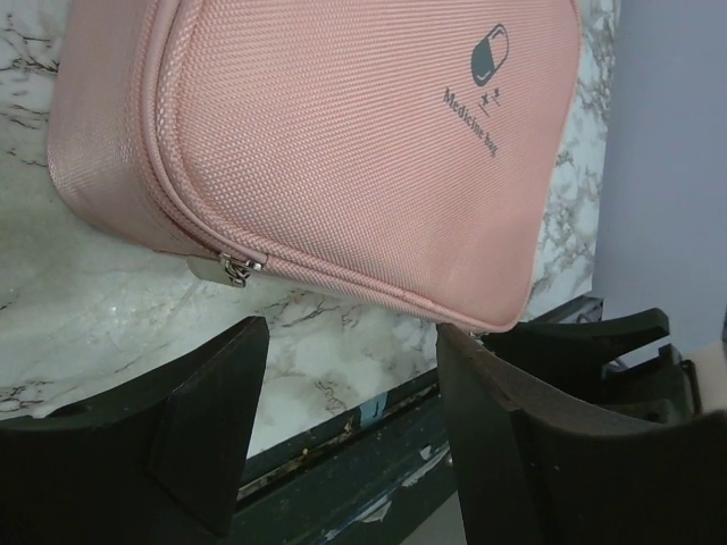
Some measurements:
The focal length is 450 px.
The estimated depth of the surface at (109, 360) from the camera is 8 inches.
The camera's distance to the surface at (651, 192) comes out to 27 inches.
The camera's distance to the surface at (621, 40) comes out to 27 inches.
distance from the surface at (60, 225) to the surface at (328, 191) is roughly 5 inches
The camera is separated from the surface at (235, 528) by 10 inches.
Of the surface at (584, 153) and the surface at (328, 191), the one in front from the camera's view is the surface at (328, 191).
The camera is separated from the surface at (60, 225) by 7 inches.
